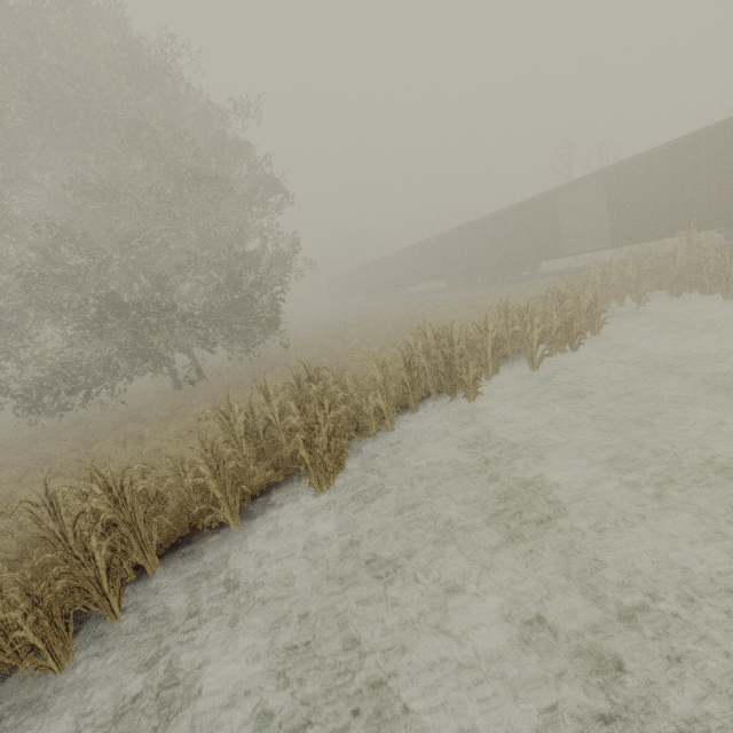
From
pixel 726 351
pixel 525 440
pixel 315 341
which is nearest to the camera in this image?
pixel 525 440

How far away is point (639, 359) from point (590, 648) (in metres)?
8.28

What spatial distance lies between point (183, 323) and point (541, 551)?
14.5 m

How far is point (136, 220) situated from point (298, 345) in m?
12.1

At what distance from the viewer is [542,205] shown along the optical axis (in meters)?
20.8

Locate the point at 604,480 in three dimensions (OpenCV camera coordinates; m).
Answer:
(3.70, 1.77, 5.70)

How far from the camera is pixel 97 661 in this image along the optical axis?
4574 mm

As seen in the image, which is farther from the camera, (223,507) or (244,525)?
(244,525)

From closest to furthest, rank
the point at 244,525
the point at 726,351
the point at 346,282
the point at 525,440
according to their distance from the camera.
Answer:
the point at 244,525, the point at 525,440, the point at 726,351, the point at 346,282

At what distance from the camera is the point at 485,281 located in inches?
1206

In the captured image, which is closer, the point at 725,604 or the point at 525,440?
the point at 725,604

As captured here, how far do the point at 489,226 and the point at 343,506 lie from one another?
23771 mm

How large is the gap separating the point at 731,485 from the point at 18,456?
2122 cm

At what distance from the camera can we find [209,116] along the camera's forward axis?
60.4 feet

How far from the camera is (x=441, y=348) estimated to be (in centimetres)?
923

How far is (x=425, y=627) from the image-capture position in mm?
4113

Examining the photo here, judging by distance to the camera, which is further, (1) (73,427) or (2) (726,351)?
(1) (73,427)

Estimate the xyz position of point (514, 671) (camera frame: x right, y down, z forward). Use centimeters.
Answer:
(142, 293, 352)

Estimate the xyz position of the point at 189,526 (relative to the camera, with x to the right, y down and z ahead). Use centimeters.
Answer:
(-330, 298, 684)

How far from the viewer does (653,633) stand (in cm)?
354

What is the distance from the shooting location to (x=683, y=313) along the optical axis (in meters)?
12.0

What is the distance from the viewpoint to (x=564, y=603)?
4039mm
